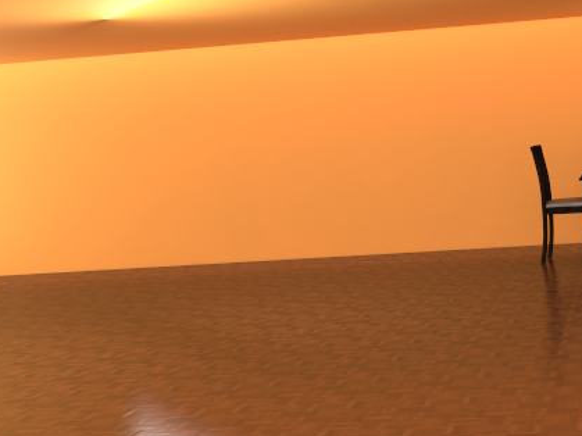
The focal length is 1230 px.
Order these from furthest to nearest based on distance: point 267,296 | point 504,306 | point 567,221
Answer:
point 567,221 → point 267,296 → point 504,306

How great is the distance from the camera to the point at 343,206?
9.85m

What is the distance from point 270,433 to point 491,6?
167 inches

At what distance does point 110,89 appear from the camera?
10297mm

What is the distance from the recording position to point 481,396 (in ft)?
14.4

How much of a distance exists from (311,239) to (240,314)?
2.93 meters

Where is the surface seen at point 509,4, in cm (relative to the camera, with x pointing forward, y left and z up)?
(762, -137, 134)

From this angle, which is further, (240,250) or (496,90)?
(240,250)

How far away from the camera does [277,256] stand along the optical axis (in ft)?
32.9

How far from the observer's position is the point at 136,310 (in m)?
7.66

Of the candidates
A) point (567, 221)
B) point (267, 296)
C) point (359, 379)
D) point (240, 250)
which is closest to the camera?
point (359, 379)

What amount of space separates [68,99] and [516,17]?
3.88 meters

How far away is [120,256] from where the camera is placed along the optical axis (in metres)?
10.4

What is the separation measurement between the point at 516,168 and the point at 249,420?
551 cm

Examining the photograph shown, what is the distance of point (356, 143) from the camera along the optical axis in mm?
9781

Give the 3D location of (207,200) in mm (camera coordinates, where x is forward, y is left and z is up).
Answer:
(10149, 662, 145)

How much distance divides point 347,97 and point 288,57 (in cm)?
58

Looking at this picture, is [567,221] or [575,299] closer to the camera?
[575,299]

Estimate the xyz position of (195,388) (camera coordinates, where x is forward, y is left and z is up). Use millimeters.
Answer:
(5063, 373, -675)

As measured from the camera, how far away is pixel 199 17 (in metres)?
7.31

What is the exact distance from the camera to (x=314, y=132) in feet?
32.4

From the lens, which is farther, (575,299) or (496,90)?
(496,90)

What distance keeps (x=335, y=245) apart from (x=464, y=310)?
3.49 metres
